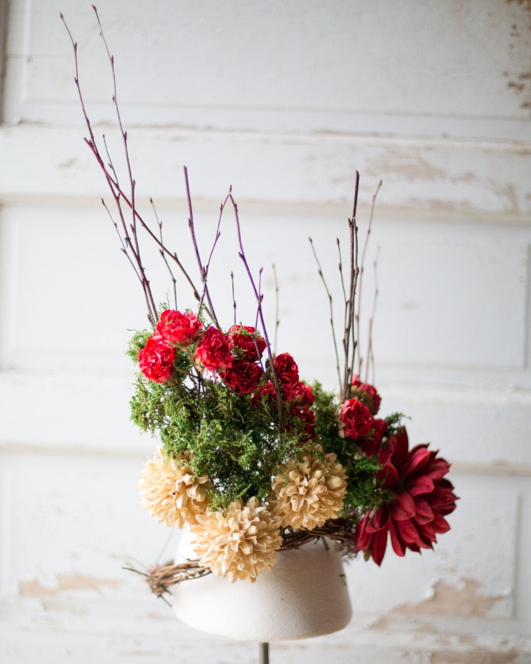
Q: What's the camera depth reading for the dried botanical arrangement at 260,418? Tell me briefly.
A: 0.733 m from the camera.
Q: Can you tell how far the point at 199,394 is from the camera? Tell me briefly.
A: 0.728 m from the camera.
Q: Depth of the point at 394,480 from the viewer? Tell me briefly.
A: Around 0.791 m.
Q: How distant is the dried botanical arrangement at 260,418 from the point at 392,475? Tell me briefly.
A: roughly 0.154 m
